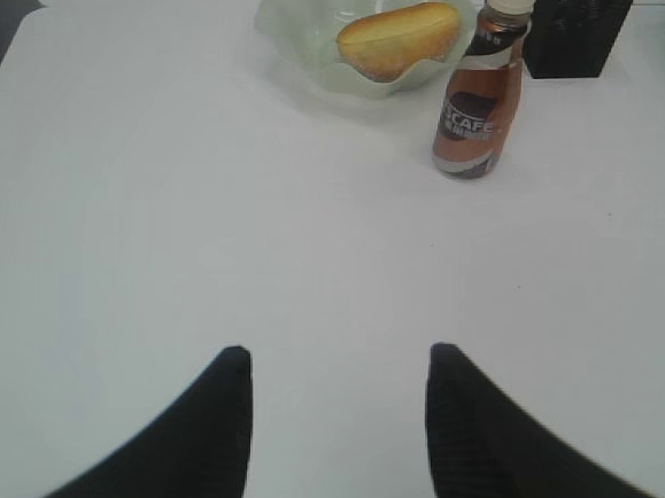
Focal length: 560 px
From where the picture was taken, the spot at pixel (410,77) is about 518 mm away.
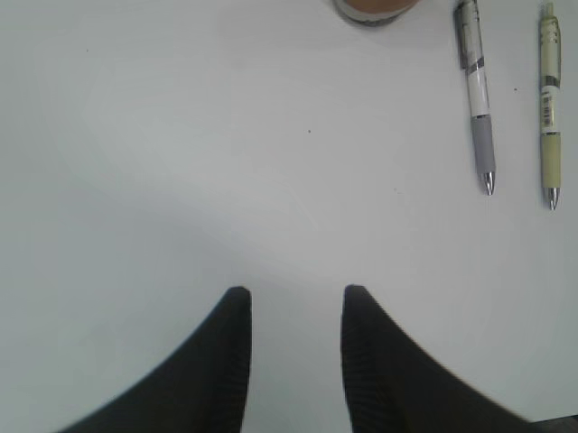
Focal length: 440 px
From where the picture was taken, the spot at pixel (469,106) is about 317 mm away.
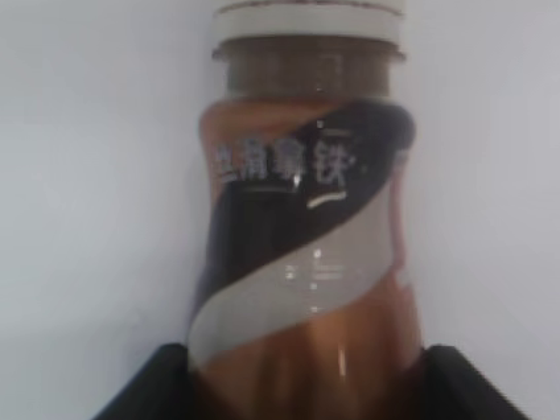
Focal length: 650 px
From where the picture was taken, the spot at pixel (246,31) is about 97 mm away.
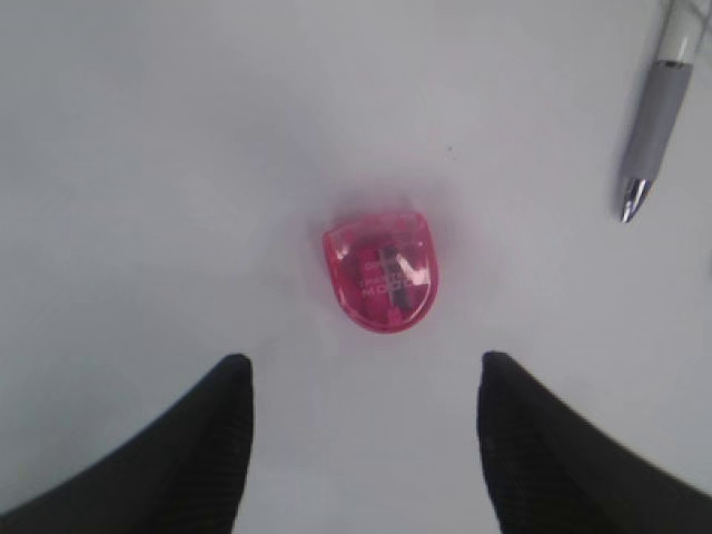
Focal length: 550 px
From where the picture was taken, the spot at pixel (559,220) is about 201 mm away.
